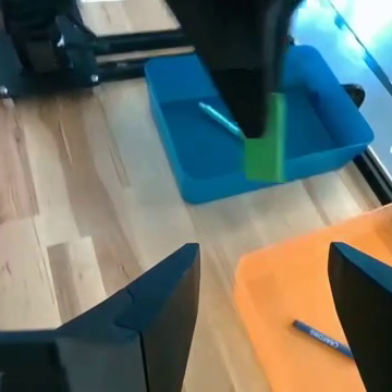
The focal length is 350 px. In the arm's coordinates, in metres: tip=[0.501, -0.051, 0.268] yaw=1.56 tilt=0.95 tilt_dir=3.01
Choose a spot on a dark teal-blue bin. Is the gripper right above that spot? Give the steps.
Dark teal-blue bin: at (198, 155)
Going straight down, the gripper lands at: (198, 369)
Gap right in the image: about -0.017 m
Gap up in the image: about 0.252 m
Image right, in the arm's axes = (cos(yaw), sin(yaw)) = (cos(1.56), sin(1.56)) = (0.011, 1.000)
Image up, in the arm's axes = (-sin(yaw), cos(yaw)) = (-1.000, 0.011)
Move = gap right * image right + gap up * image up = -0.017 * (0.011, 1.000) + 0.252 * (-1.000, 0.011) = (-0.252, -0.014) m
Target = tip + move = (0.501, -0.051) + (-0.252, -0.014) = (0.249, -0.065) m
Length of the move = sqrt((-0.252)^2 + (-0.014)^2) = 0.252 m
Lined up (within 0.02 m)? 0.252 >= 0.02, so no
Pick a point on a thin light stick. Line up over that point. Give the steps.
Thin light stick: at (220, 118)
Going straight down, the gripper lands at: (198, 369)
Gap right in the image: about 0.009 m
Gap up in the image: about 0.312 m
Image right, in the arm's axes = (cos(yaw), sin(yaw)) = (cos(1.56), sin(1.56)) = (0.011, 1.000)
Image up, in the arm's axes = (-sin(yaw), cos(yaw)) = (-1.000, 0.011)
Move = gap right * image right + gap up * image up = 0.009 * (0.011, 1.000) + 0.312 * (-1.000, 0.011) = (-0.312, 0.012) m
Target = tip + move = (0.501, -0.051) + (-0.312, 0.012) = (0.189, -0.039) m
Length of the move = sqrt((-0.312)^2 + 0.012^2) = 0.312 m
Lined up already (within 0.02 m)? 0.312 >= 0.02, so no
